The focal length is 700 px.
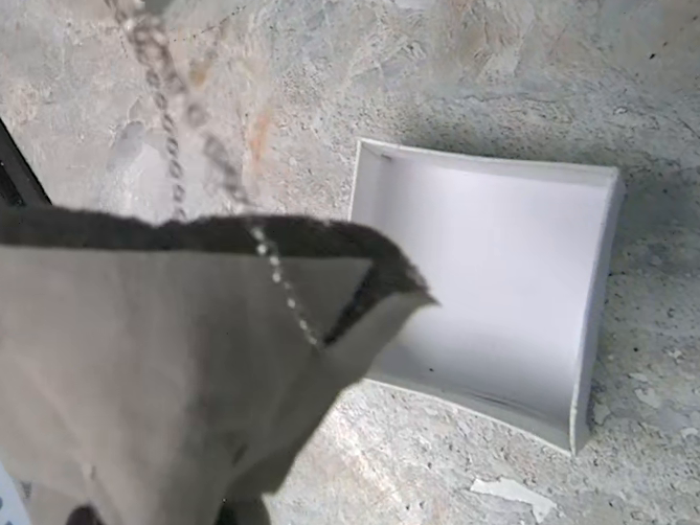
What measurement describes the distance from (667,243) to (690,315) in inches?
0.76

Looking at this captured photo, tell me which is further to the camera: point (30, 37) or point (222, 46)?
point (30, 37)

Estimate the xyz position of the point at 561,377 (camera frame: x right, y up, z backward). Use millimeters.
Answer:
(58, -30, -249)

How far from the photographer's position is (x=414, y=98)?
0.876 feet

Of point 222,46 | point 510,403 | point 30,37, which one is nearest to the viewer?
point 510,403

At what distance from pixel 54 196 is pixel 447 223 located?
0.18m

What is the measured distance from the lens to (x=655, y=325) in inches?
9.55

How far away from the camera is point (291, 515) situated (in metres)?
0.27

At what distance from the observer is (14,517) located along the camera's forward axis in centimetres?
30.9

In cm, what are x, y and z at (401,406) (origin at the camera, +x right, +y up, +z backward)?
(1.3, -4.4, -26.3)

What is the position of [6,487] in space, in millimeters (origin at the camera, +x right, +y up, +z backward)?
(-156, -99, -312)

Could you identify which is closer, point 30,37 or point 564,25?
point 564,25

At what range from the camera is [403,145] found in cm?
26.7

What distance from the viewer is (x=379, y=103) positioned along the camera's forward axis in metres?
0.27

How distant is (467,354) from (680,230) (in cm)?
6.9

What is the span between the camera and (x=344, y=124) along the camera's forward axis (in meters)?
0.28

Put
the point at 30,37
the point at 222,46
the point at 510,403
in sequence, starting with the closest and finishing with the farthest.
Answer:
the point at 510,403, the point at 222,46, the point at 30,37

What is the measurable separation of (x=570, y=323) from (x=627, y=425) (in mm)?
29

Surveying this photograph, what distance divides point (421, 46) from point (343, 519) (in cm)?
15.7

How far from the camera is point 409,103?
26.8 centimetres

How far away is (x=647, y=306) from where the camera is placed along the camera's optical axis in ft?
0.80

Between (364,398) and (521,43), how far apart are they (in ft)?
0.41
